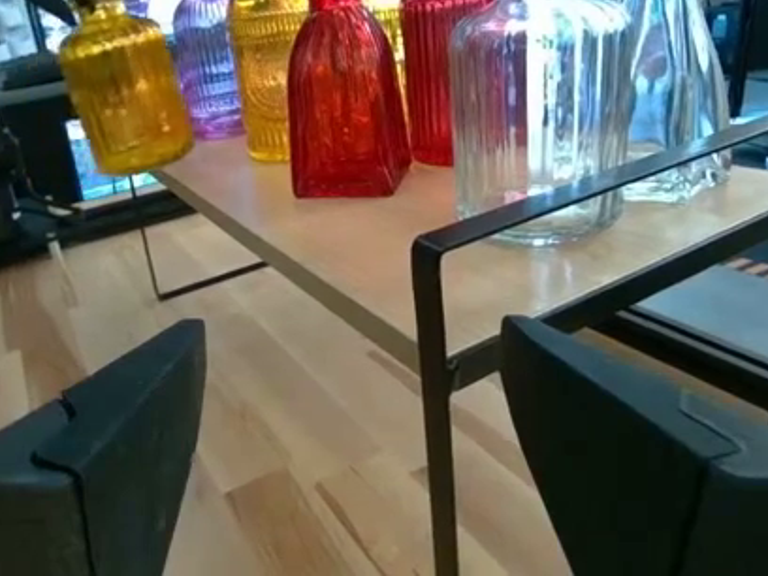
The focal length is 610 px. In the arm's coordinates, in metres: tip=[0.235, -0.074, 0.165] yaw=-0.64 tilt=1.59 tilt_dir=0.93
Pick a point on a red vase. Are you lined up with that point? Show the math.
Red vase: at (351, 159)
Where the gripper would land if it went straight down: below the image
Gap right in the image ~ 0.013 m
Gap up in the image ~ 0.194 m
Image right, in the arm's axes = (cos(yaw), sin(yaw)) = (cos(-0.64), sin(-0.64)) = (0.802, -0.597)
Image up, in the arm's axes = (-sin(yaw), cos(yaw)) = (0.597, 0.802)
Move = gap right * image right + gap up * image up = 0.013 * (0.802, -0.597) + 0.194 * (0.597, 0.802) = (0.126, 0.148) m
Goal = tip + move = (0.235, -0.074) + (0.126, 0.148) = (0.361, 0.074) m
Distance to move = sqrt(0.126**2 + 0.148**2) = 0.194 m
Lined up (within 0.02 m)? 0.194 >= 0.02, so no
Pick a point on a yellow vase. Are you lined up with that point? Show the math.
Yellow vase: at (117, 61)
Where the gripper would land if it went straight down: below the image
Gap right in the image ~ -0.103 m
Gap up in the image ~ 0.242 m
Image right, in the arm's axes = (cos(yaw), sin(yaw)) = (cos(-0.64), sin(-0.64)) = (0.802, -0.597)
Image up, in the arm's axes = (-sin(yaw), cos(yaw)) = (0.597, 0.802)
Move = gap right * image right + gap up * image up = -0.103 * (0.802, -0.597) + 0.242 * (0.597, 0.802) = (0.062, 0.256) m
Goal = tip + move = (0.235, -0.074) + (0.062, 0.256) = (0.297, 0.182) m
Distance to move = sqrt(0.062**2 + 0.256**2) = 0.263 m
Lined up (within 0.02 m)? 0.263 >= 0.02, so no
